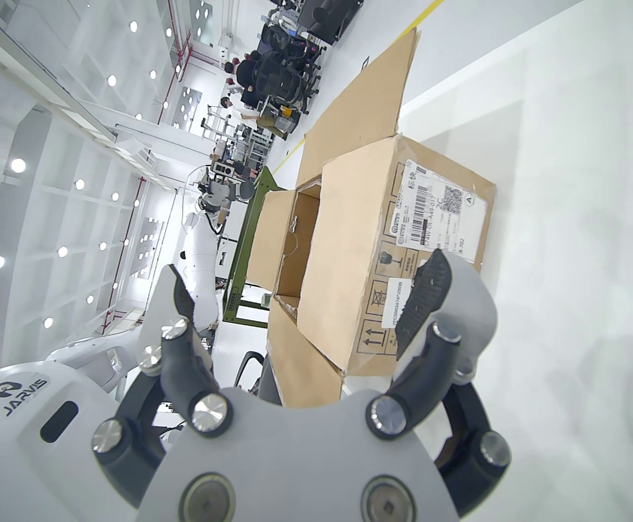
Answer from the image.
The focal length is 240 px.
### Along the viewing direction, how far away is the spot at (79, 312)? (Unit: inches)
213.8 inches

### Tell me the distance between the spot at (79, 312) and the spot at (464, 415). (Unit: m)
7.894 metres

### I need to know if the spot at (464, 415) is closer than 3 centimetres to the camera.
no

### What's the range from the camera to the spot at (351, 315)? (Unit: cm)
22.3 centimetres

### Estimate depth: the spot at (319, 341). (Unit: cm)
26.4 centimetres

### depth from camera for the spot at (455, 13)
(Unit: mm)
1234 millimetres

